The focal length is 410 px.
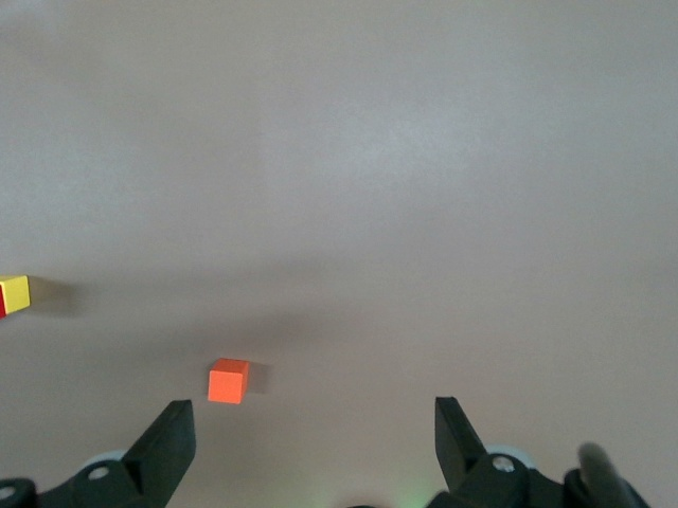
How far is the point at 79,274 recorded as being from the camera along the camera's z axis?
64.2cm

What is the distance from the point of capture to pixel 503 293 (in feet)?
2.14

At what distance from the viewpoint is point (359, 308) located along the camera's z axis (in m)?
0.65

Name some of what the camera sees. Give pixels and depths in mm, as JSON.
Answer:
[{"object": "yellow cube", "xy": [14, 293], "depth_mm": 615}]

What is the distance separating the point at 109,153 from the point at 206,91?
17.5 cm

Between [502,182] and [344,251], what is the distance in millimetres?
264

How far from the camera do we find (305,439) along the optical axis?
0.69 meters

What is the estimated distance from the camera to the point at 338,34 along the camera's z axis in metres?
0.59

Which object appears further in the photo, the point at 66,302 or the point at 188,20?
the point at 66,302

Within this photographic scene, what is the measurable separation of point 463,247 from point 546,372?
0.835ft

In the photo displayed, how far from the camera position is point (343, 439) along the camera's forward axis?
2.250ft

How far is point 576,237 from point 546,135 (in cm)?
16.6

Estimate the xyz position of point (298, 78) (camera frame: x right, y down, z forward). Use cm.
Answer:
(-6.4, -26.1, 60.1)

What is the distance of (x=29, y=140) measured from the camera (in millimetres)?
611

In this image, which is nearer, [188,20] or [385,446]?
[188,20]

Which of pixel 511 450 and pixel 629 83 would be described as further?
pixel 511 450

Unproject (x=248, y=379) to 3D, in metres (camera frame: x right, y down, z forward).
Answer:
(-0.152, 0.202, 0.669)

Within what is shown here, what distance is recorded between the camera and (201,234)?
24.98 inches
